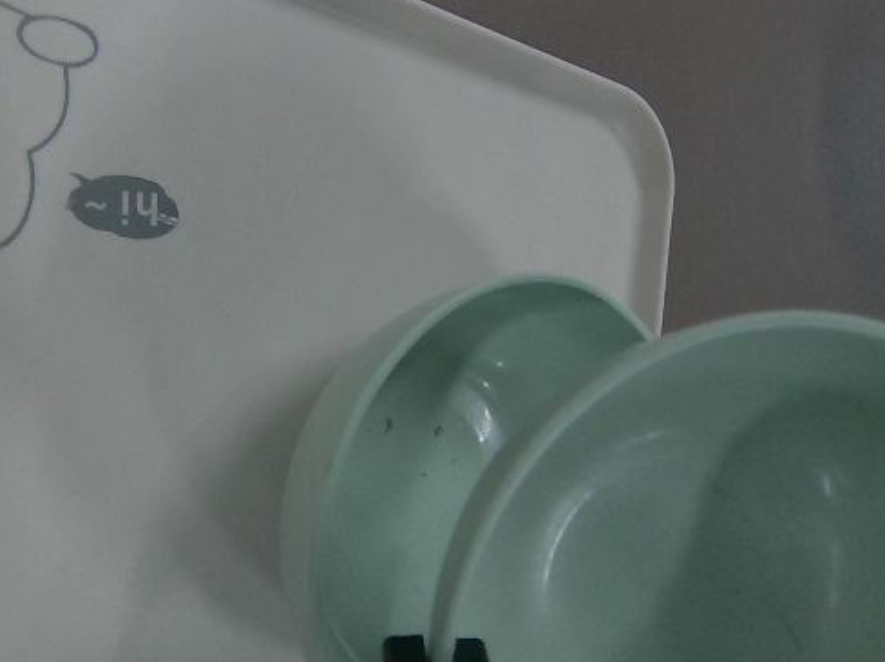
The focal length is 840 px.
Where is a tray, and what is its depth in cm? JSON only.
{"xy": [171, 152], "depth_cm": 22.7}
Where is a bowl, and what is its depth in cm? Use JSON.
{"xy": [413, 418], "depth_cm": 25.9}
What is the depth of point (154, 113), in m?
0.225
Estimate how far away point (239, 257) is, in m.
0.237
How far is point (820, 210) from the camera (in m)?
0.404
